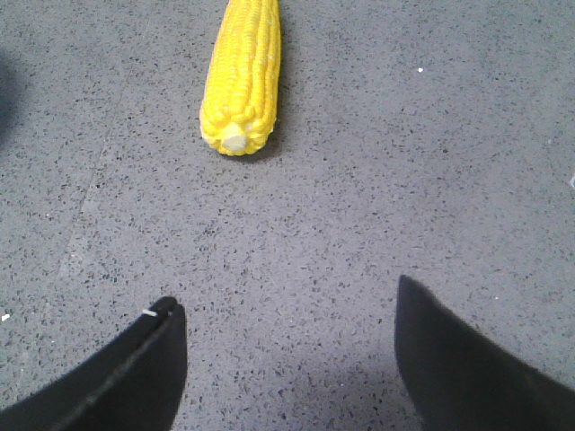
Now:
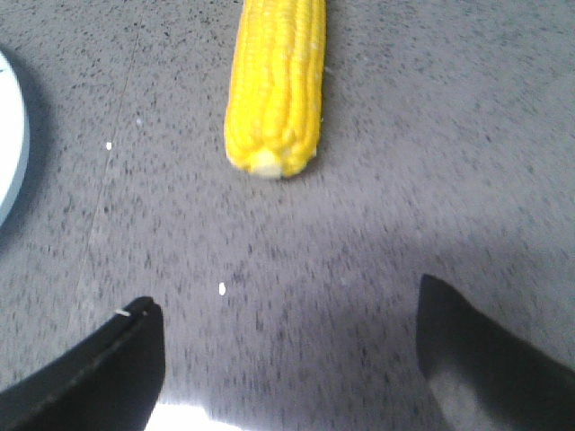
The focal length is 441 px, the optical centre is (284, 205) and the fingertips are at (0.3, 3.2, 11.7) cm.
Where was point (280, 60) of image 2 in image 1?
[244, 61]
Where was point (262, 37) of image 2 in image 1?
[231, 48]
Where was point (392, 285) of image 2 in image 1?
[337, 233]
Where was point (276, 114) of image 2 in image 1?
[240, 95]
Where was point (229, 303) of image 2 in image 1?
[201, 249]
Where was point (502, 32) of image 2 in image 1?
[420, 62]
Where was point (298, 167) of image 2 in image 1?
[260, 146]
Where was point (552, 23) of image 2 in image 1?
[458, 56]
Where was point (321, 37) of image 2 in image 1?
[277, 54]
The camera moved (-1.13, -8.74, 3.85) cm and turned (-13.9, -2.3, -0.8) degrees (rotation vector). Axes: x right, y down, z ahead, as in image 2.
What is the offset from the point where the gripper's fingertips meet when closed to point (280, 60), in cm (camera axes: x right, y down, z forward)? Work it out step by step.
Match in image 1: (244, 61)
Lens distortion: small
Without the rotation = (244, 61) rotated by (13.9, 2.3, 0.8) degrees = (261, -70)
Parallax in y = -70 - 60 = -130 px
Pixels from centre = -70 - 205 = -275 px
Depth = (focal length × move down - pixels from centre × move ahead) / parallax = (441 × (-8.74) - (-275) × 3.85) / (-130) = (-3854.34 - (-1058.75)) / (-130) = -2795.59 / (-130) = 21.5 cm
Right of the camera = (x - centre x) × depth / focal length = (280 - 284) × 21.5 / 441 = -0.2 cm
Down from the camera = (y - centre y) × depth / focal length = (60 - 205) × 21.5 / 441 = -7.1 cm
Offset = (right, down, depth) - fingertips = (-0.2, -7.1, 21.5) - (0.3, 3.2, 11.7) = (-0.5, -10.3, 9.8) cm
Between the fingers? no
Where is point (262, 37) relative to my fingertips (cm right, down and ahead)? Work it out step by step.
Match in image 1: (231, 48)
Lens distortion: small
Without the rotation = (231, 48) rotated by (13.9, 2.3, 0.8) degrees = (247, -87)
Parallax in y = -87 - 37 = -124 px
Pixels from centre = -87 - 205 = -292 px
Depth = (focal length × move down - pixels from centre × move ahead) / parallax = (441 × (-8.74) - (-292) × 3.85) / (-124) = (-3854.34 - (-1124.2)) / (-124) = -2730.14 / (-124) = 22.0 cm
Right of the camera = (x - centre x) × depth / focal length = (262 - 284) × 22.0 / 441 = -1.1 cm
Down from the camera = (y - centre y) × depth / focal length = (37 - 205) × 22.0 / 441 = -8.4 cm
Offset = (right, down, depth) - fingertips = (-1.1, -8.4, 22.0) - (0.3, 3.2, 11.7) = (-1.4, -11.6, 10.3) cm
Between the fingers? no
